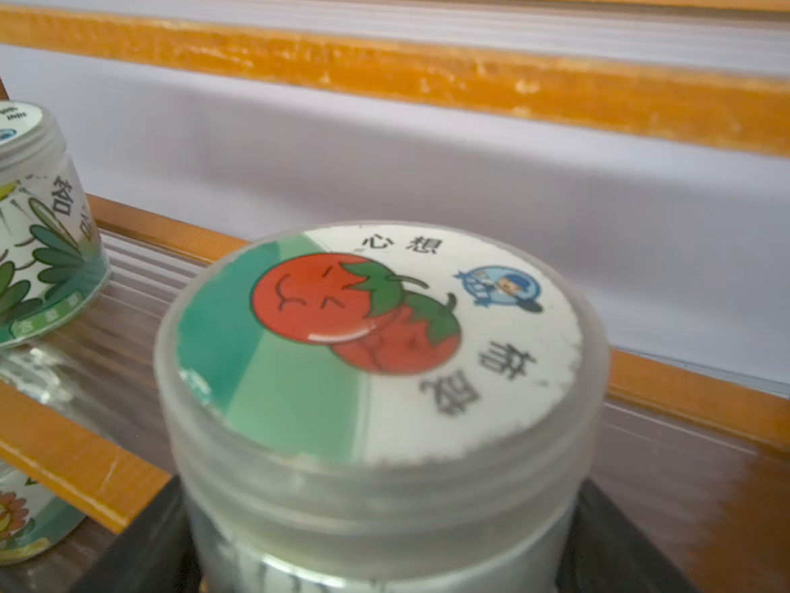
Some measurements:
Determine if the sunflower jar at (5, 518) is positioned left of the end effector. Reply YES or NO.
YES.
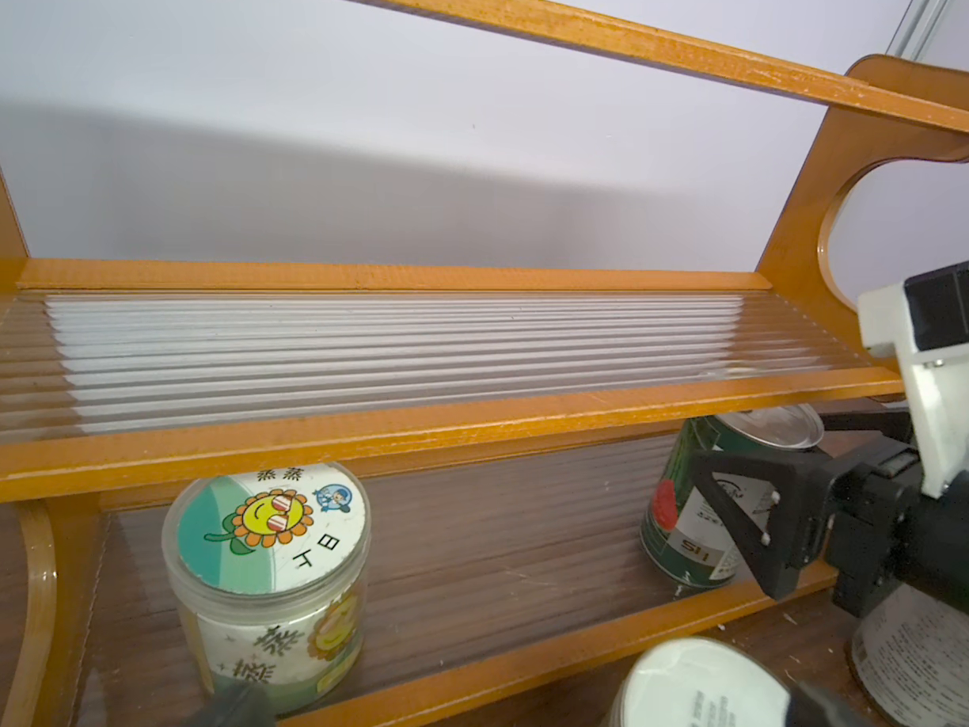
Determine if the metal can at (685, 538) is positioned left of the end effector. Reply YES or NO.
NO.
